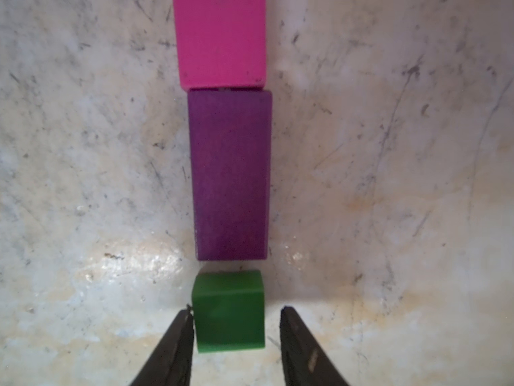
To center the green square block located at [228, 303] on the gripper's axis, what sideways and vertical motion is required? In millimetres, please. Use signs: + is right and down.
[-2, -11]
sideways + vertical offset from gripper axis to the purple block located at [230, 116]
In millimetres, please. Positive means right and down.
[-1, -77]
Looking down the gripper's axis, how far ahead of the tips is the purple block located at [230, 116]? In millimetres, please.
20
